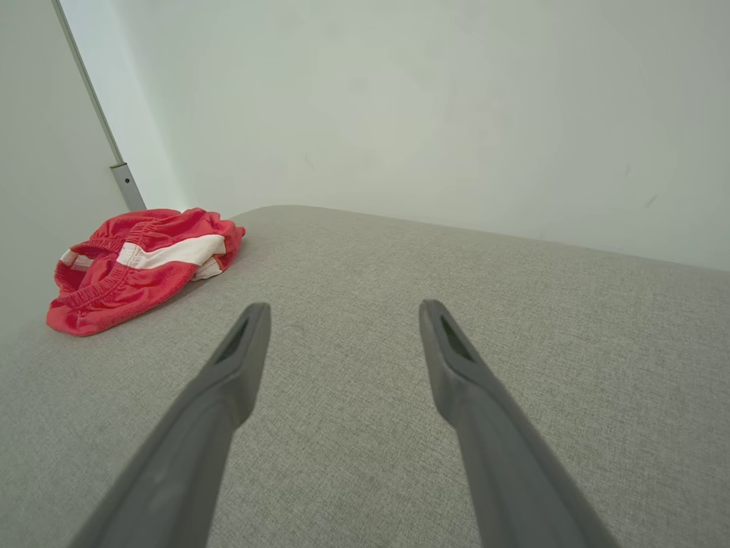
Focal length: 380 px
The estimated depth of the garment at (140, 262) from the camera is 383 mm.
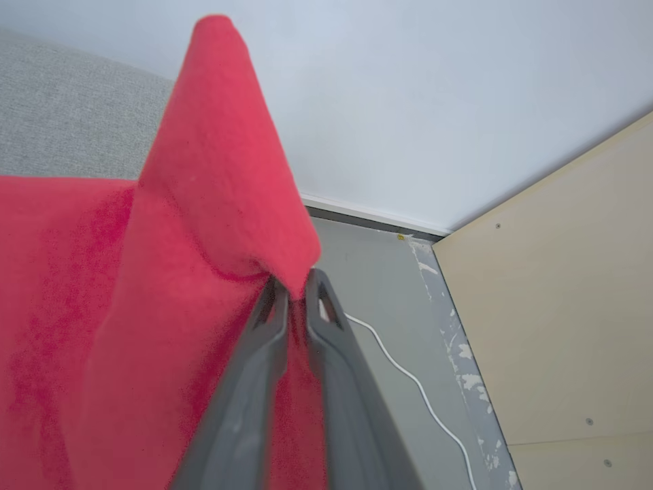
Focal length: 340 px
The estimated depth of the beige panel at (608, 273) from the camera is 728 mm.
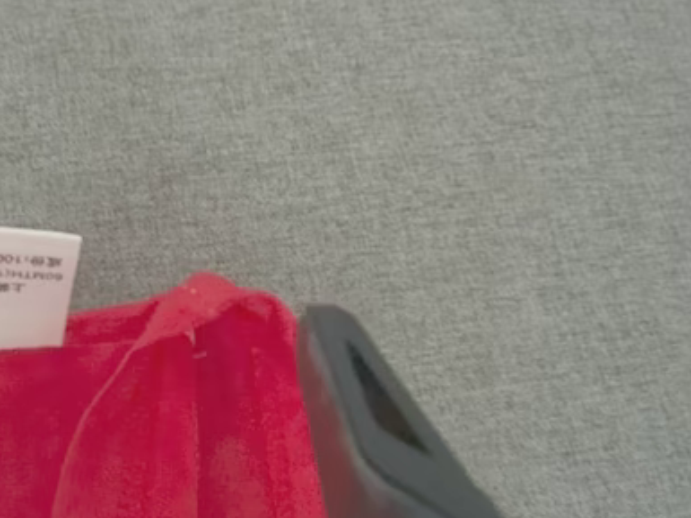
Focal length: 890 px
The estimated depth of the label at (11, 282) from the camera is 162 mm.
